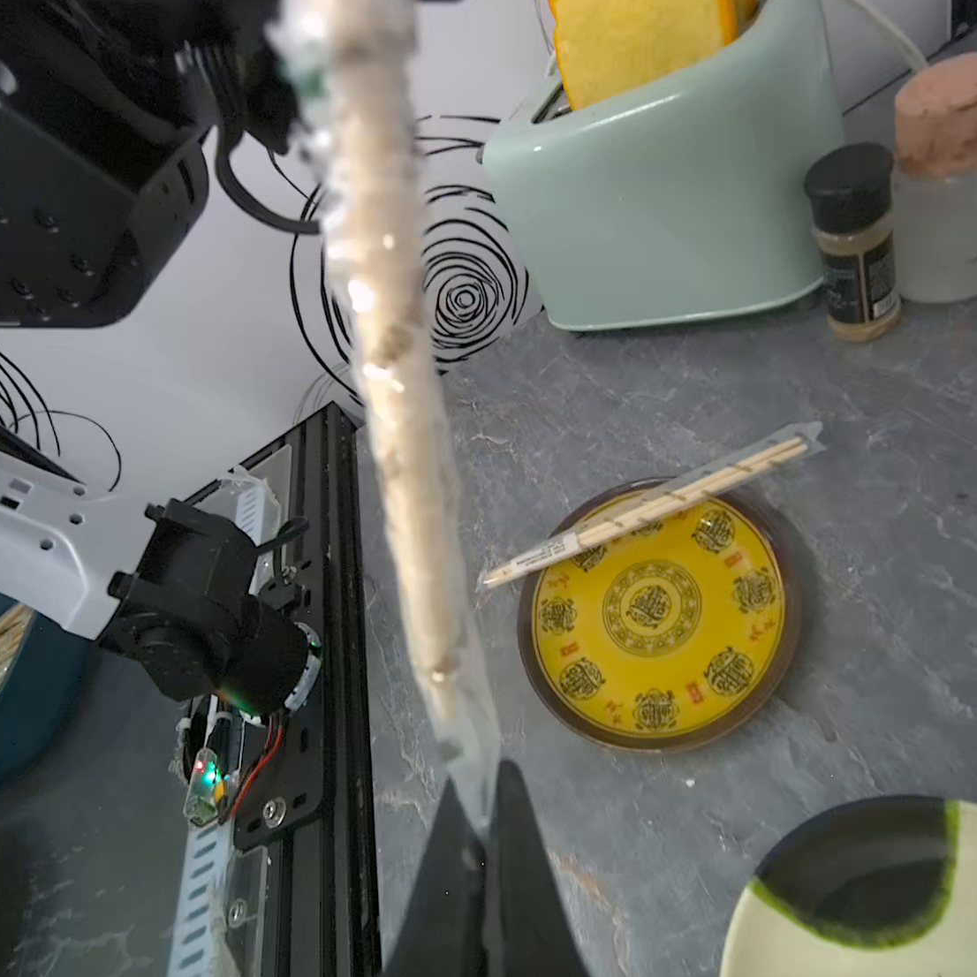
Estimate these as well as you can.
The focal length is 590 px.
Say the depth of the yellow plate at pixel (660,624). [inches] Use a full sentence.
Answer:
The yellow plate at pixel (660,624) sits 12.6 inches from the camera.
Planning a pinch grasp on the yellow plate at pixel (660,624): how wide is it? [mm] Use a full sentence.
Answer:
The yellow plate at pixel (660,624) is roughly 141 millimetres across.
